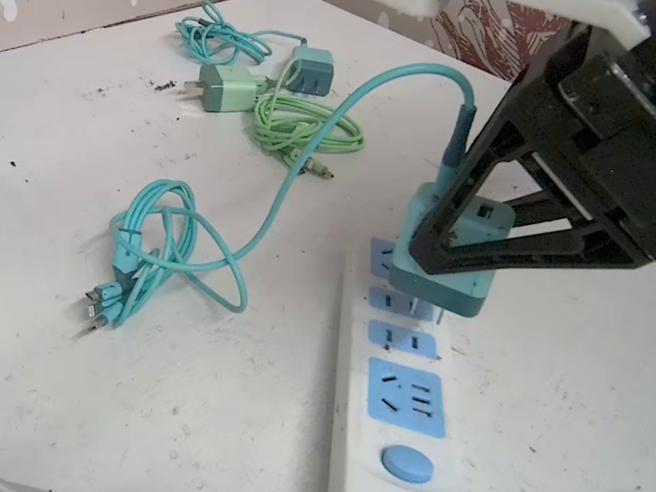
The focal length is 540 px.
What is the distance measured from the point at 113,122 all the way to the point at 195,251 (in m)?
0.16

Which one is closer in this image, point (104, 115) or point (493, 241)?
point (493, 241)

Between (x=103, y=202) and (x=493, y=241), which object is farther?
(x=103, y=202)

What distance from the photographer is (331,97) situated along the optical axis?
1.807 ft

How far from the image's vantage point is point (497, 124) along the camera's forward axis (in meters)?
0.20

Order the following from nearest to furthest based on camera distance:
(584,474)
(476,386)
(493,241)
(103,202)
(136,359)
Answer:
(493,241) < (136,359) < (584,474) < (476,386) < (103,202)

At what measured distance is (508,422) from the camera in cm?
31.6

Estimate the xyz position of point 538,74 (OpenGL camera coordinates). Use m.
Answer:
(0.063, 0.051, -0.196)

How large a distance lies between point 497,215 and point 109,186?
0.835 feet

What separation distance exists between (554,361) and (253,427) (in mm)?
185

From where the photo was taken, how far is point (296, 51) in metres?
0.55

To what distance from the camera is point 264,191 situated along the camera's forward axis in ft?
1.35

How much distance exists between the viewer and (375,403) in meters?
0.26

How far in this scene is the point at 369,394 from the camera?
265mm

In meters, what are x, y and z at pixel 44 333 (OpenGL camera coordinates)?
(-0.153, -0.045, -0.268)

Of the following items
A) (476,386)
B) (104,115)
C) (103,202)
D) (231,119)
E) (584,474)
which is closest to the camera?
(584,474)

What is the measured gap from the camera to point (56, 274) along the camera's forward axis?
299mm

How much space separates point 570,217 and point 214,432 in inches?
6.68

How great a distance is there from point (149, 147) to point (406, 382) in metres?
0.26

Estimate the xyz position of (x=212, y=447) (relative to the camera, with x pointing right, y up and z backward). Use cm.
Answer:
(-5.6, -8.9, -25.3)

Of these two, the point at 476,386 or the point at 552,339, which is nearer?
the point at 476,386

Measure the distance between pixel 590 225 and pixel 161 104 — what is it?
368 mm

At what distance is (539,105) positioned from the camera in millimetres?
194
